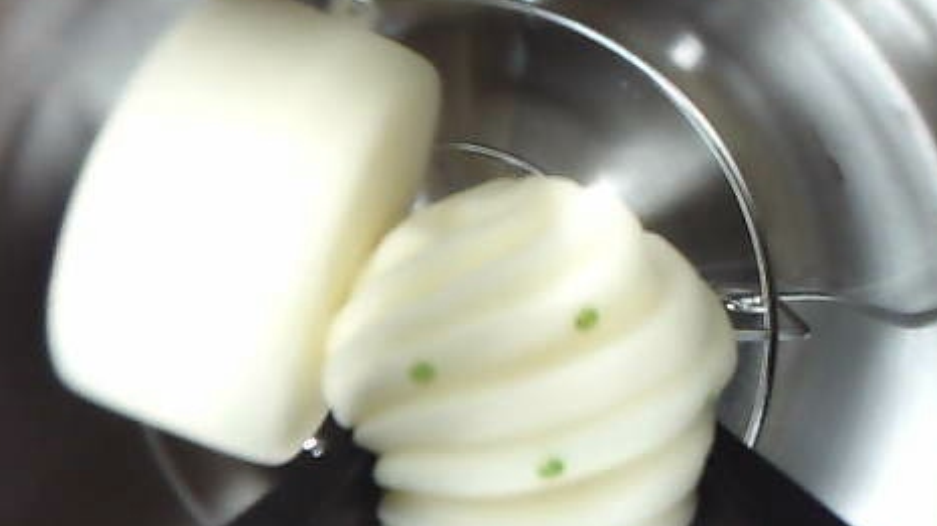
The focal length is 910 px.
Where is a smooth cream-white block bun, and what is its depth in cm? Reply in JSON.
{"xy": [260, 152], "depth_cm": 11.2}
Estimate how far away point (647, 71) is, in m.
0.229
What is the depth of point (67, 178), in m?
0.181
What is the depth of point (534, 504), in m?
0.109
